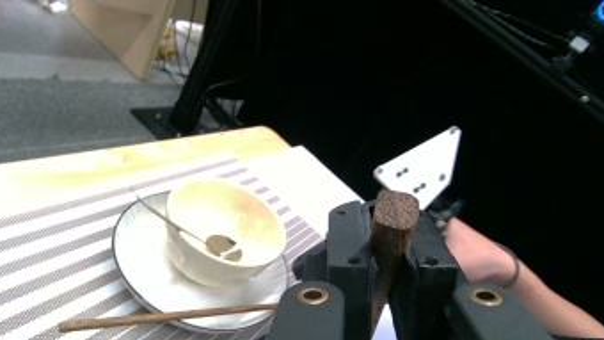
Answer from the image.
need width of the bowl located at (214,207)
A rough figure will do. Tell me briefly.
The bowl located at (214,207) is approximately 12 centimeters in width.
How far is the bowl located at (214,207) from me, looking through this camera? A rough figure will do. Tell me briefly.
Measured from the camera, the bowl located at (214,207) is 42 centimeters away.
